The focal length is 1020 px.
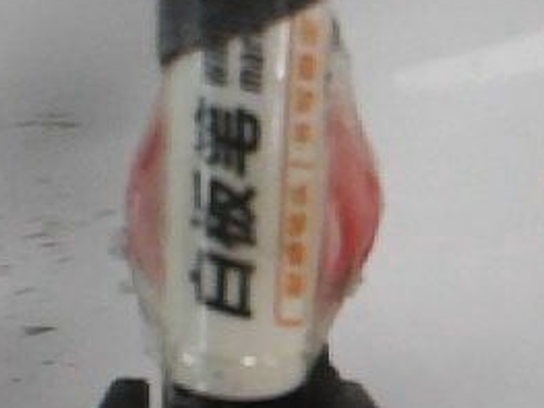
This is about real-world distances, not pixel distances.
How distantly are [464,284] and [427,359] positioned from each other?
0.092ft

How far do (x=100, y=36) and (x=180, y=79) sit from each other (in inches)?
3.77

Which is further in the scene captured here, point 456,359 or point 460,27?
point 456,359

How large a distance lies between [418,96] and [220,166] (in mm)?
114

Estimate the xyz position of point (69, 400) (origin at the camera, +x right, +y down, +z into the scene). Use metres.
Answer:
(-0.052, 0.050, 0.259)

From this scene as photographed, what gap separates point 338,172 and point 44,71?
0.099m

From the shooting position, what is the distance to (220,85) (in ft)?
0.299

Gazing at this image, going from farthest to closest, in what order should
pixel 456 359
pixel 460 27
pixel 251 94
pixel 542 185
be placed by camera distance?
1. pixel 456 359
2. pixel 542 185
3. pixel 460 27
4. pixel 251 94

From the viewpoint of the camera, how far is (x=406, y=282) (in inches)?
9.41

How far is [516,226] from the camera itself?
23.0 centimetres

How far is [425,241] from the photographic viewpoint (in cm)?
23.1

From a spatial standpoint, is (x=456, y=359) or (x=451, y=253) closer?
(x=451, y=253)

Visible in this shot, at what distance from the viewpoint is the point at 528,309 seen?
0.820ft

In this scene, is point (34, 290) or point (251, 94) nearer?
point (251, 94)

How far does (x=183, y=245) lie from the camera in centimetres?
9.9

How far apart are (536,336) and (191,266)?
0.177 m

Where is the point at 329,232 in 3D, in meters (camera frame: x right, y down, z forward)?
(0.006, 0.003, 0.106)

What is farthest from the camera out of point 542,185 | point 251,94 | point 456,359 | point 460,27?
point 456,359

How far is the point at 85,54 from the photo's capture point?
0.613 ft

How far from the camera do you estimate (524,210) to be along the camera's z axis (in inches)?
8.91

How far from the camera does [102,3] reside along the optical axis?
0.590ft

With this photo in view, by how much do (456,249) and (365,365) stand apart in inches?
1.75

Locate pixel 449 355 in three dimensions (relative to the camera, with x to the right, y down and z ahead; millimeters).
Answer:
(45, 38, 259)
